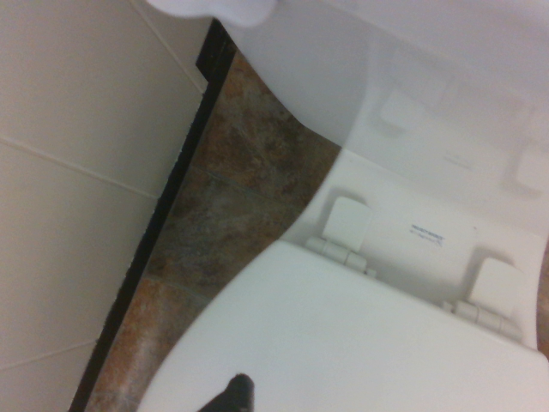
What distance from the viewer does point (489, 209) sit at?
0.46 m

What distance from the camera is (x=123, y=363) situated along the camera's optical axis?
3.031ft

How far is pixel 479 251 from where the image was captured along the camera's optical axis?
0.50 metres

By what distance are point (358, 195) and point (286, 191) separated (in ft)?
1.39

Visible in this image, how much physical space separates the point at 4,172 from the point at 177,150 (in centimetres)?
37.1

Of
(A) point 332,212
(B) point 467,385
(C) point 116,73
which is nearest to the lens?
(B) point 467,385

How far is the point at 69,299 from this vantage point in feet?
2.23

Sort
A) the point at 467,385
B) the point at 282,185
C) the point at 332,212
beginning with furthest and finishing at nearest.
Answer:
the point at 282,185, the point at 332,212, the point at 467,385

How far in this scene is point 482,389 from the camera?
1.428 ft

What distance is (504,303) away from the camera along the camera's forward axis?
480 mm

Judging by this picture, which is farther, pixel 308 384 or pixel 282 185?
pixel 282 185

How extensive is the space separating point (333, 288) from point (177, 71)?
16.17 inches

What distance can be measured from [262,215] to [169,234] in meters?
0.17

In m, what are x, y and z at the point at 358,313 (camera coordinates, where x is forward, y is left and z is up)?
(0.454, -0.073, -0.098)

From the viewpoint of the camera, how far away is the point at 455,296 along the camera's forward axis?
0.50 m

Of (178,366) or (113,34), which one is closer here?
(178,366)

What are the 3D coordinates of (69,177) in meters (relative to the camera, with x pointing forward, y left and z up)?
(0.569, 0.224, 0.026)

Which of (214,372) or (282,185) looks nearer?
(214,372)

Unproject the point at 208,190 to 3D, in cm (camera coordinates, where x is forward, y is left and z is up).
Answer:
(93.7, 12.2, 1.8)

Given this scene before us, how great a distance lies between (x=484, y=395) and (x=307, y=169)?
0.56 meters

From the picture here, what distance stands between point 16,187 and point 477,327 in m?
0.43

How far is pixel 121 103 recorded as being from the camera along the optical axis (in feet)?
2.01

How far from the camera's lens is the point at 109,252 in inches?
29.26
